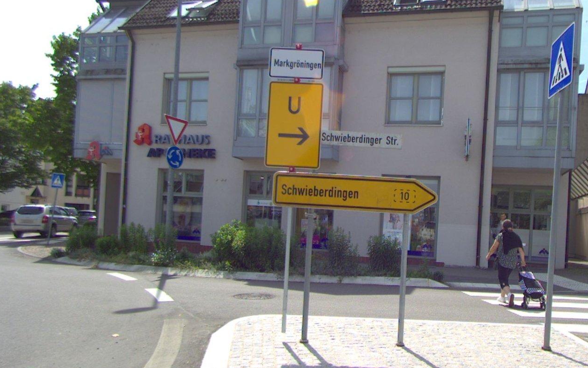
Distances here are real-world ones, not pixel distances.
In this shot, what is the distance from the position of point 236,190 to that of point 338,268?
253 inches

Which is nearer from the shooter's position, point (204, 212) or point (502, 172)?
point (502, 172)

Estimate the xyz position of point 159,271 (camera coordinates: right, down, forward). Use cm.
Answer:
(-320, 205, 1152)

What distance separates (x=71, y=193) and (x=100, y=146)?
135 ft

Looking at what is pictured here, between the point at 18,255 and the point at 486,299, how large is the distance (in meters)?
13.8

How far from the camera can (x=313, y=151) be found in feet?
16.4

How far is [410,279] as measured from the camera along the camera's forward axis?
10.1 metres

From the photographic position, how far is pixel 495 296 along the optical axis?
26.8 ft

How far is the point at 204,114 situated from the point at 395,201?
509 inches

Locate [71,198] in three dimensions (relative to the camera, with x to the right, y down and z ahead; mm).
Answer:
(-24700, 1793, 55612)

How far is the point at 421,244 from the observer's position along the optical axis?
555 inches

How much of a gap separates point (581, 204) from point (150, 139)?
21.0 metres

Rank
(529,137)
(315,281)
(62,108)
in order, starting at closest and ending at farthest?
1. (315,281)
2. (529,137)
3. (62,108)

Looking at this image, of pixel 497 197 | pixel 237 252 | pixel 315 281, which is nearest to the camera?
pixel 315 281

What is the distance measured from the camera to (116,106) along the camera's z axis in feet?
60.2

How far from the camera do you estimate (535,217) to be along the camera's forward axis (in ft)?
53.4

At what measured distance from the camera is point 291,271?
35.4 feet

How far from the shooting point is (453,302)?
299 inches

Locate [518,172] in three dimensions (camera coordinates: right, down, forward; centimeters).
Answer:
(742, -41, 1441)

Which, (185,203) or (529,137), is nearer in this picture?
(529,137)

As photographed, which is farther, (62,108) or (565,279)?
(62,108)

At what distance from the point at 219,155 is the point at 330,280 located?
7.69 meters

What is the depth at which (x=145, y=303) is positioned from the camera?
743 centimetres
